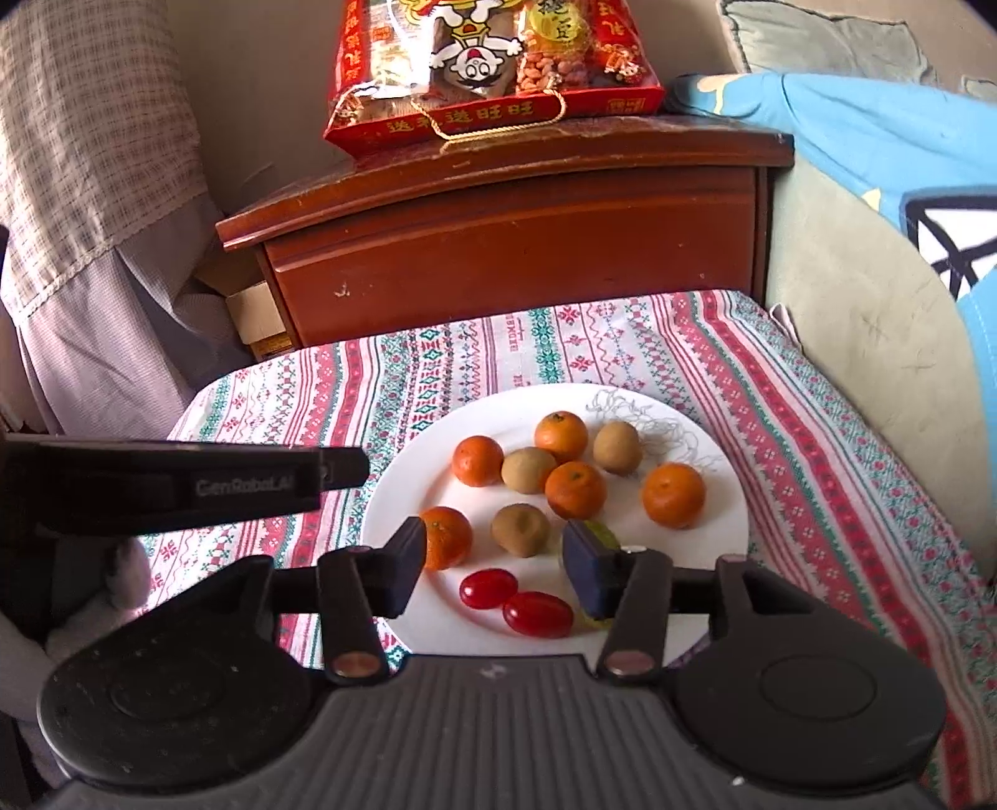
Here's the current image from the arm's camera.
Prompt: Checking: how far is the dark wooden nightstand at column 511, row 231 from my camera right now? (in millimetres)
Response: The dark wooden nightstand at column 511, row 231 sits about 346 mm away.

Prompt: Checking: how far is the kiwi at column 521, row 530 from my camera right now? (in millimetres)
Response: The kiwi at column 521, row 530 sits about 214 mm away.

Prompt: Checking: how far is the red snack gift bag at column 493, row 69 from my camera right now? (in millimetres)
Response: The red snack gift bag at column 493, row 69 sits about 404 mm away.

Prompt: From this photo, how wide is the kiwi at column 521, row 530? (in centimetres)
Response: 3.0 cm or so.

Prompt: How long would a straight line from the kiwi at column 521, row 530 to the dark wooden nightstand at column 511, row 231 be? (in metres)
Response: Just about 0.241 m.

